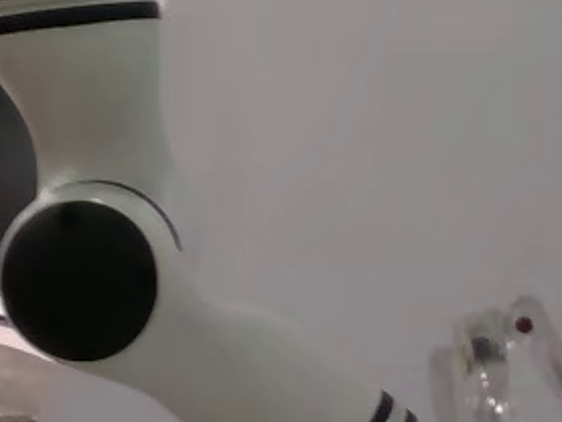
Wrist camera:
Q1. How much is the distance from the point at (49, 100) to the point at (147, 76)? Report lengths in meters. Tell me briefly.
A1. Around 0.039 m.

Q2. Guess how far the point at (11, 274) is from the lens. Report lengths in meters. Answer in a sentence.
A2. It's about 0.444 m away.

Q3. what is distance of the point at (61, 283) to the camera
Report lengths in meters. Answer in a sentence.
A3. It's 0.442 m away.

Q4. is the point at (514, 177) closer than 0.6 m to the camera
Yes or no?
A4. No

